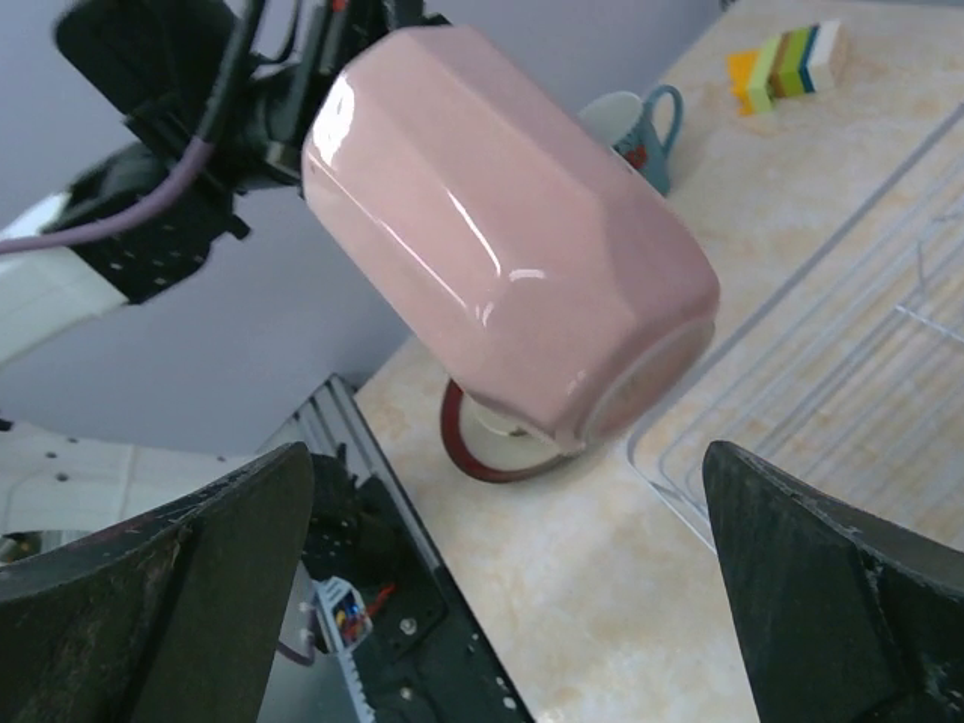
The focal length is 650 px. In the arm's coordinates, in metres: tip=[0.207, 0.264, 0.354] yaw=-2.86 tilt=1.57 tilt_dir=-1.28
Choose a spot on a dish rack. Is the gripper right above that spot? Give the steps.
Dish rack: pixel (963, 324)
Going straight down, the gripper lands: below the picture
Error right in the picture: about 0.163 m
Error up in the picture: about 0.232 m
Picture right, in the arm's axes = (cos(yaw), sin(yaw)) = (cos(-2.86), sin(-2.86)) = (-0.961, -0.278)
Picture up, in the arm's axes = (-sin(yaw), cos(yaw)) = (0.278, -0.961)
Move = error right * picture right + error up * picture up = 0.163 * (-0.961, -0.278) + 0.232 * (0.278, -0.961) = (-0.092, -0.268) m
Target = tip + move = (0.207, 0.264) + (-0.092, -0.268) = (0.115, -0.004) m
Distance to move = sqrt((-0.092)^2 + (-0.268)^2) = 0.283 m
Lined up (within 0.02 m)? 0.283 >= 0.02, so no
